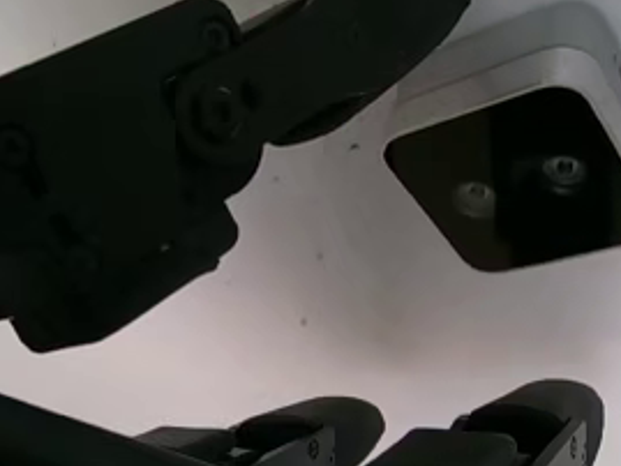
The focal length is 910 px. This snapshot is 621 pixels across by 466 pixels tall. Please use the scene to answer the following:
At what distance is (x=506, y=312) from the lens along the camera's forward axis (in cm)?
23.3

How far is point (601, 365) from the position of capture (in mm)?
238

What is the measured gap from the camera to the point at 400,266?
232mm

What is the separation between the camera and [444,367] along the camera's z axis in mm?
261

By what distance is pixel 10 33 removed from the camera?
210mm

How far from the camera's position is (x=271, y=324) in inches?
10.65

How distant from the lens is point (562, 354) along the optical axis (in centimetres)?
23.9

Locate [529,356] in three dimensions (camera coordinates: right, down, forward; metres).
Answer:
(0.060, 0.034, 0.245)

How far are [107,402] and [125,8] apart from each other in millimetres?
196

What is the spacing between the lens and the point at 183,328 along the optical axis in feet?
0.941

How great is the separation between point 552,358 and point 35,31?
0.153 meters

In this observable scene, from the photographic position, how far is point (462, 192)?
172 millimetres

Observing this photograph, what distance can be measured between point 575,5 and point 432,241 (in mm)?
75

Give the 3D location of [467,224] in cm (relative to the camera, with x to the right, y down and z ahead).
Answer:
(3.1, -0.1, 17.8)

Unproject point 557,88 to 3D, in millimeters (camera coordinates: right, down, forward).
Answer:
(40, -23, 148)

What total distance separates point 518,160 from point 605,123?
0.058 feet
